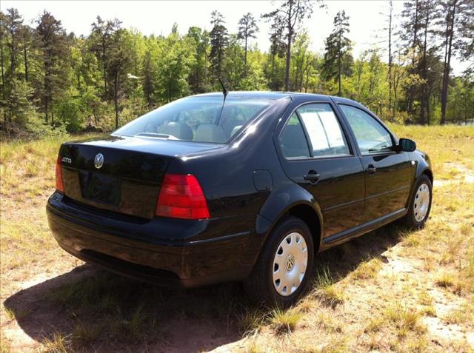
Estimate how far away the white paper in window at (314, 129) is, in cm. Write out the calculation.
Opposite edges: (309, 111), (320, 150)
Real span: about 34.7 cm
Apparent span = sqrt((320 - 309)^2 + (150 - 111)^2) = 41 px
Focal length: about 400 px
Depth = focal length * real span / apparent span = 400 * 34.7 / 41 = 338.5 cm
